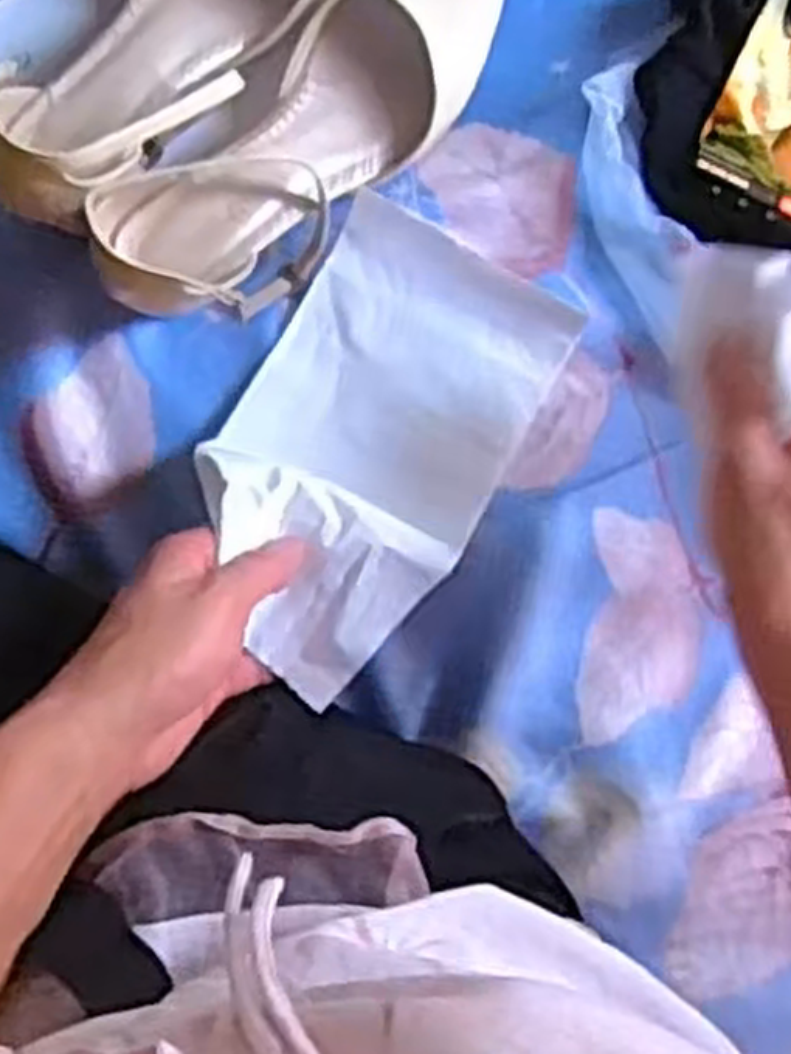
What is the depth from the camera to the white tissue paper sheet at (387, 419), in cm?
58.1
